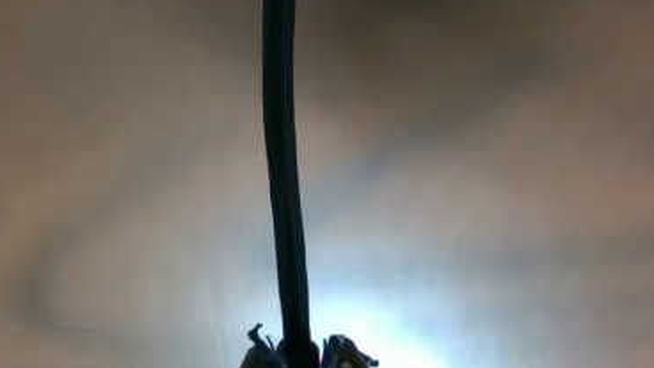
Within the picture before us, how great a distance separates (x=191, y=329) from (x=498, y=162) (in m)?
0.119

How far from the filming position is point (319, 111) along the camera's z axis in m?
0.188

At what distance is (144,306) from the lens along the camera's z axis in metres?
0.203

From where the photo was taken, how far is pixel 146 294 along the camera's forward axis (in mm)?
202

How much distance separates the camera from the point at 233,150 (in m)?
0.192

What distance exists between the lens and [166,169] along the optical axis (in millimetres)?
195

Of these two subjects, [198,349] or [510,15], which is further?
[198,349]

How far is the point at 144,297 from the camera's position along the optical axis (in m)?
0.203

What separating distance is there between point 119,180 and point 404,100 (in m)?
0.101

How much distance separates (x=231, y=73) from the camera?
0.618ft

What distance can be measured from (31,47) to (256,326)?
0.125 metres

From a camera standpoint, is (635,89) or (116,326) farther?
(116,326)

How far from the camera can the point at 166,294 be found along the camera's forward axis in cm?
20.2

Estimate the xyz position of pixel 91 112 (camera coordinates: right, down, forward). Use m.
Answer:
(-0.082, -0.025, 0.195)

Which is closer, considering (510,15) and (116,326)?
(510,15)

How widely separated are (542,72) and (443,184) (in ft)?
0.148

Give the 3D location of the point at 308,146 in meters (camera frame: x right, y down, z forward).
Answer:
(-0.006, -0.012, 0.190)

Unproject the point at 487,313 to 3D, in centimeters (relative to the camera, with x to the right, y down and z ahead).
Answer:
(5.2, 4.2, 19.2)

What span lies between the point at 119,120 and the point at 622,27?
162mm

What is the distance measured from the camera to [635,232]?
18.4 centimetres

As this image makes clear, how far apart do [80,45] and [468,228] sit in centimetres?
14.3
